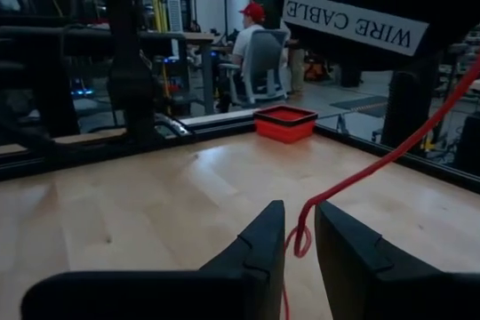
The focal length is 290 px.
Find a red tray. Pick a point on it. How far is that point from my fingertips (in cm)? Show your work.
Where the fingertips would meet: pixel (299, 210), depth ~ 10.9 cm
Red tray: pixel (284, 121), depth ~ 60.5 cm
Forward = object depth - fingertip depth = 60.5 - 10.9 = 49.6 cm
Right of the fingertips ~ 1.5 cm
Down from the fingertips ~ -10.2 cm
Distance = sqrt(forward**2 + right**2 + down**2) = sqrt(49.6**2 + 1.5**2 + (-10.2)**2) = 50.7 cm
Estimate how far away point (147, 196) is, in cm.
40.6
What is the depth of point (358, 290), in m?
0.064
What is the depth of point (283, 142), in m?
0.626
